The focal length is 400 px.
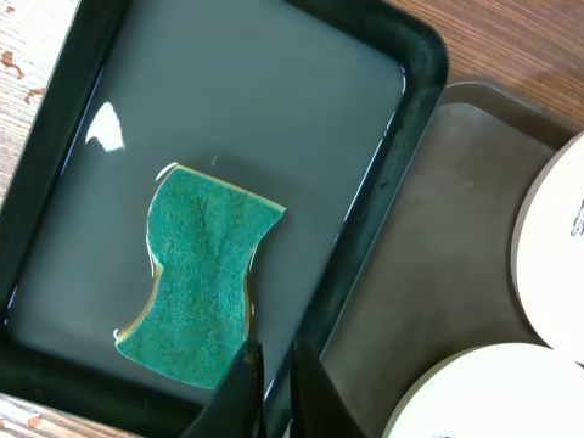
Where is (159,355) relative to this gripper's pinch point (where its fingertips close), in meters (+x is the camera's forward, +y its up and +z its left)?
(0.126, -0.044, 0.071)

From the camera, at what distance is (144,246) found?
23.8cm

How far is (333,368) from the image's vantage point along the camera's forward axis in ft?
0.882

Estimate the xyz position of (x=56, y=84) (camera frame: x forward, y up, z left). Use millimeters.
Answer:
(191, 67, 117)

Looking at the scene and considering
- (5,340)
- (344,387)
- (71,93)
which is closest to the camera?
(71,93)

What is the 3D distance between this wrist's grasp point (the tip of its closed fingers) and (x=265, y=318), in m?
0.163

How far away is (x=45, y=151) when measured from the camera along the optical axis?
0.673 ft

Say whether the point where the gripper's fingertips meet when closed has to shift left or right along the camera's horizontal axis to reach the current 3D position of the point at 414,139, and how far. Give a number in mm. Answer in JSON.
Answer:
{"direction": "right", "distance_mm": 72}

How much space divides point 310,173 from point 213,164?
6.1 centimetres

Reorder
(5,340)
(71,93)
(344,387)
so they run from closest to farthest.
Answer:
1. (71,93)
2. (5,340)
3. (344,387)

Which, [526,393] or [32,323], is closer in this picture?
[32,323]

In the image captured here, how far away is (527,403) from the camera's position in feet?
0.936

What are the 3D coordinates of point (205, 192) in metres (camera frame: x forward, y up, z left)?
(0.212, 0.014, 0.047)

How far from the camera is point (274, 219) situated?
219mm

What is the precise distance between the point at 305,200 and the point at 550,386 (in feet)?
0.717

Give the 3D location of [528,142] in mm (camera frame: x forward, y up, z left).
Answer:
(271, 52, -160)

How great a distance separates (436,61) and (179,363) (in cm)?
22.3

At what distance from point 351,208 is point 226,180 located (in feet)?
0.264

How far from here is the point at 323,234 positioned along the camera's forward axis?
0.254m

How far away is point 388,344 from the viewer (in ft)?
0.897

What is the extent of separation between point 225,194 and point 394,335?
0.154 metres

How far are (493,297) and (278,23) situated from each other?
9.18 inches

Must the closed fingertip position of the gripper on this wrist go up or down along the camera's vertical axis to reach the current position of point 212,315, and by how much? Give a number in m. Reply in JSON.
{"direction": "down", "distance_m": 0.021}

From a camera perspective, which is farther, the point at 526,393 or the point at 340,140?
the point at 526,393

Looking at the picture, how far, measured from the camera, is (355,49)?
0.802 feet

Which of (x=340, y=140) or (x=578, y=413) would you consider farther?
(x=578, y=413)

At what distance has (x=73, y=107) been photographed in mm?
214
